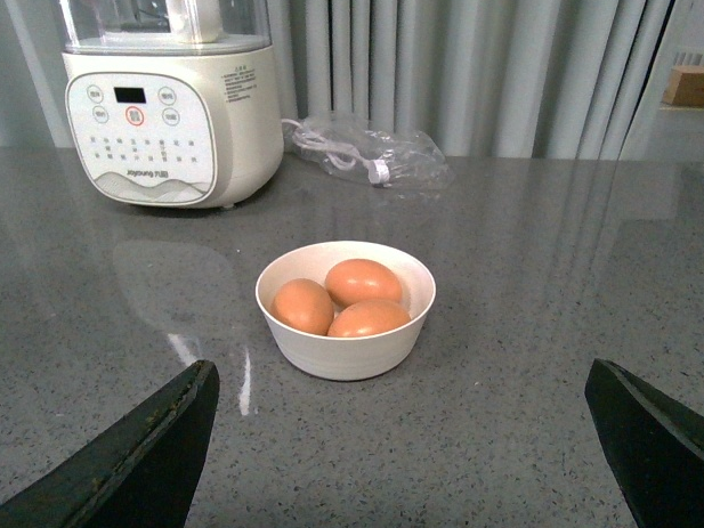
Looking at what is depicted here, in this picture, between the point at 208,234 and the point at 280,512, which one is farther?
the point at 208,234

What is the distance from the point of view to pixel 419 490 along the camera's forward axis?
8.83 inches

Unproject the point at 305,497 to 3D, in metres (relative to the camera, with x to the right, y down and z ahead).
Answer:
(-0.023, 0.116, 0.221)

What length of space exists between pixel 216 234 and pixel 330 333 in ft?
0.796

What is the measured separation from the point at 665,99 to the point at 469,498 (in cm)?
72.2

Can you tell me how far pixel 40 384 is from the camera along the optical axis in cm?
28.7

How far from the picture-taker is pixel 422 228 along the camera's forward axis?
489mm

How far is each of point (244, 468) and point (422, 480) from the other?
0.304 feet

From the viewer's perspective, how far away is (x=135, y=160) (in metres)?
0.463

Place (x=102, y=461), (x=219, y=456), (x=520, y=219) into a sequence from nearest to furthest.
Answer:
(x=102, y=461) < (x=219, y=456) < (x=520, y=219)

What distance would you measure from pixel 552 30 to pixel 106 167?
597 millimetres

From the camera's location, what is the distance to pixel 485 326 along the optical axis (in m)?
0.339

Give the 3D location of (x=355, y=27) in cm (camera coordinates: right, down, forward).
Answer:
(0.5, -32.8, 63.3)

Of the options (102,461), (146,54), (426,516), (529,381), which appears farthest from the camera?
(146,54)

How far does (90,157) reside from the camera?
0.471 meters

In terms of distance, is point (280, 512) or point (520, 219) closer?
point (280, 512)

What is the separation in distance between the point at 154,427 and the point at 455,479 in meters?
0.194

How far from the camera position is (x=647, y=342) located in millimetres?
323

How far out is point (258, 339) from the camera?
0.327 meters

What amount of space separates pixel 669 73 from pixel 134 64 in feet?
2.250

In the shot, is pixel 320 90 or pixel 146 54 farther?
pixel 320 90

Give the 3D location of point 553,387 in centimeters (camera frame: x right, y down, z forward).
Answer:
(12.9, 7.9, 28.5)

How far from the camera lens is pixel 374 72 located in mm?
669
